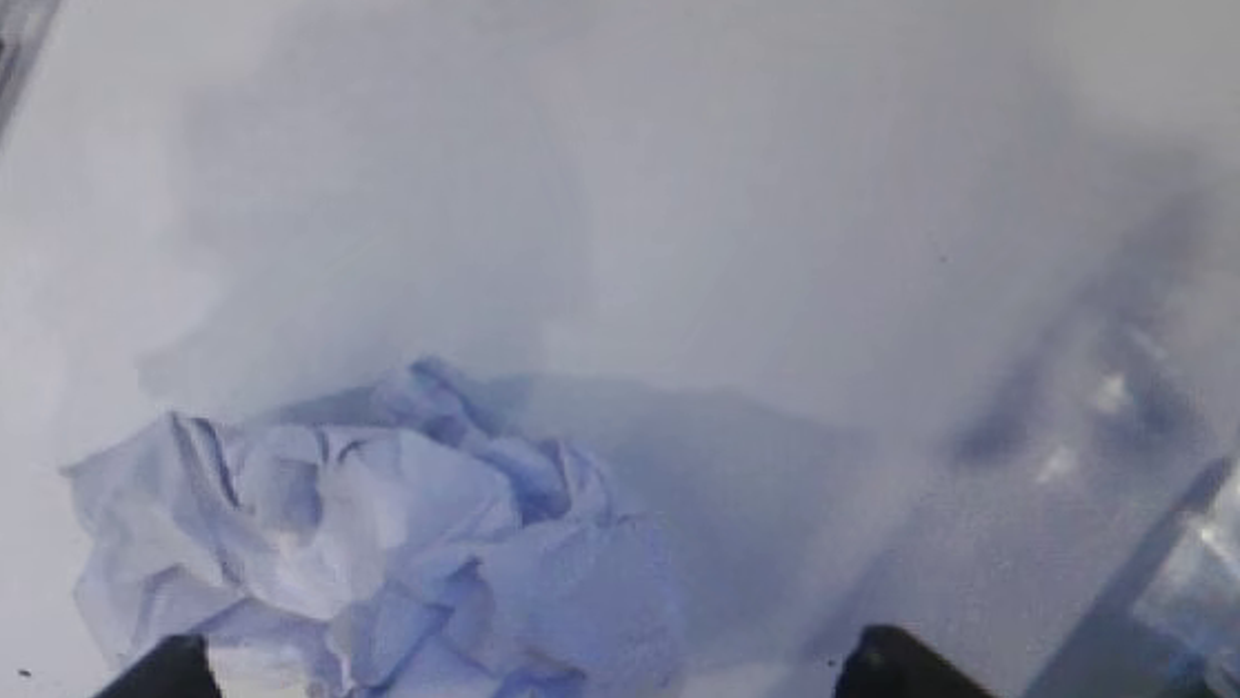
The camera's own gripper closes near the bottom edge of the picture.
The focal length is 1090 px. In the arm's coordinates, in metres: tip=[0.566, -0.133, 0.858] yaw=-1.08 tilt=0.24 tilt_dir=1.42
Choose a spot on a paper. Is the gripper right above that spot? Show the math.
Paper: pixel (385, 587)
Spot straight below the gripper: (531, 637)
Offset right in the picture ≈ -0.019 m
Offset up in the picture ≈ 0.002 m
Picture right, in the arm's axes = (cos(yaw), sin(yaw)) = (cos(-1.08), sin(-1.08)) = (0.471, -0.882)
Picture up, in the arm's axes = (-sin(yaw), cos(yaw)) = (0.882, 0.471)
Move = offset right × picture right + offset up × picture up = -0.019 × (0.471, -0.882) + 0.002 × (0.882, 0.471) = (-0.007, 0.018) m
Target = tip + move = (0.566, -0.133) + (-0.007, 0.018) = (0.559, -0.115) m
Length of the move = √((-0.007)² + 0.018²) = 0.019 m
Lined up (within 0.02 m)? 0.019 < 0.02, so yes
